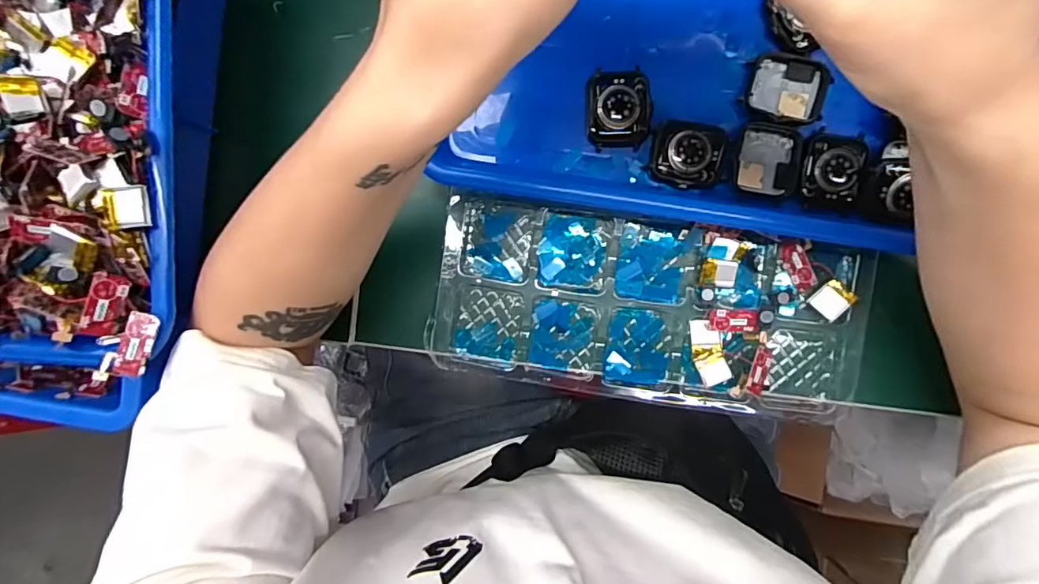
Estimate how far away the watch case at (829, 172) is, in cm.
30.3
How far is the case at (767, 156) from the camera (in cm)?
30.9
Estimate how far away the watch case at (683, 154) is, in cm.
30.9
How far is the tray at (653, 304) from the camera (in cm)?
32.9
